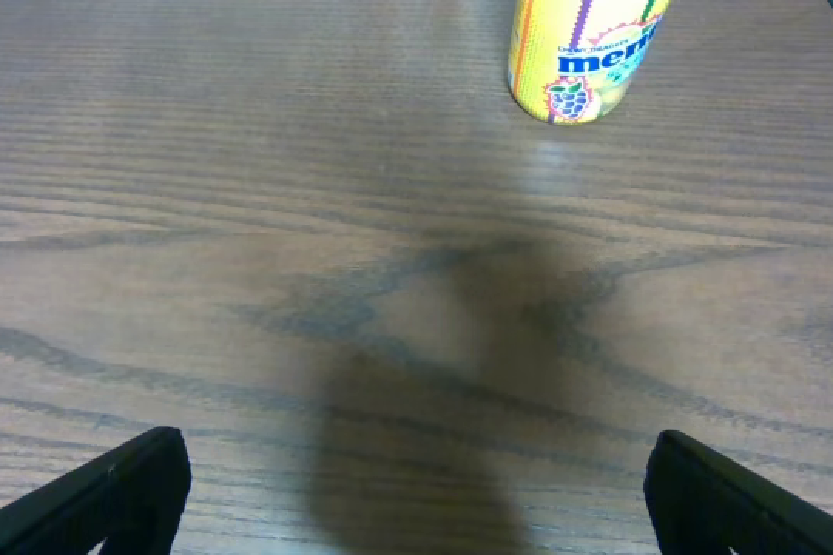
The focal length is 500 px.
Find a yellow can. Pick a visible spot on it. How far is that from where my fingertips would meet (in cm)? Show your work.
Where the fingertips would meet: pixel (407, 454), depth ≈ 9.5 cm
Yellow can: pixel (582, 39), depth ≈ 18.6 cm
Forward = object depth - fingertip depth = 18.6 - 9.5 = 9.1 cm
Right of the fingertips ≈ 6.4 cm
Down from the fingertips ≈ -12.3 cm
Distance = √(forward² + right² + down²) = √(9.1² + 6.4² + (-12.3)²) = 16.6 cm
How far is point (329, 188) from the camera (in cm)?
22.8
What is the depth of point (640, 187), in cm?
22.0
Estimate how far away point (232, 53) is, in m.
0.260
